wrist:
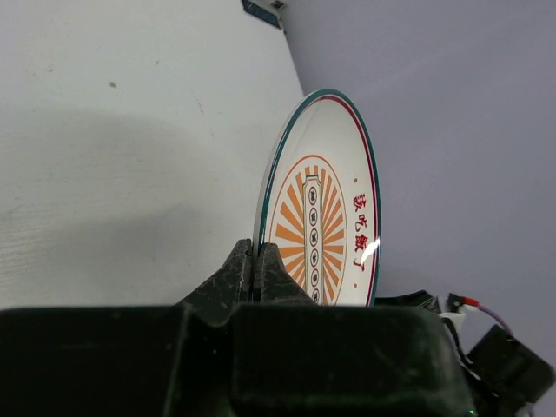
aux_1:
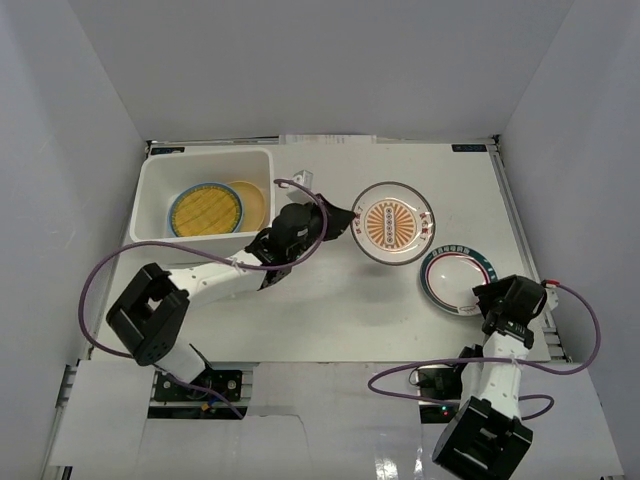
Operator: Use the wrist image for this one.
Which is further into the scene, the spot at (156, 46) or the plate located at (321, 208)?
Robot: The spot at (156, 46)
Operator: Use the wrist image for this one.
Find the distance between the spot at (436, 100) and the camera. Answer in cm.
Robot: 56.8 cm
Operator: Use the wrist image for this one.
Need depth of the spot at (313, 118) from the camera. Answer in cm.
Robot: 20.6 cm
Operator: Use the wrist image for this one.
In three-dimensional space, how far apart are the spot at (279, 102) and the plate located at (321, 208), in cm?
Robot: 38.8 cm
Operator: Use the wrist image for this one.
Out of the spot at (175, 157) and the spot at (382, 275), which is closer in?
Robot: The spot at (175, 157)
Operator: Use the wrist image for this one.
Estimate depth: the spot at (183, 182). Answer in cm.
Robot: 37.6 cm
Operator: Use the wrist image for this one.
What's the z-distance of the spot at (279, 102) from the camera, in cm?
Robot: 57.5 cm
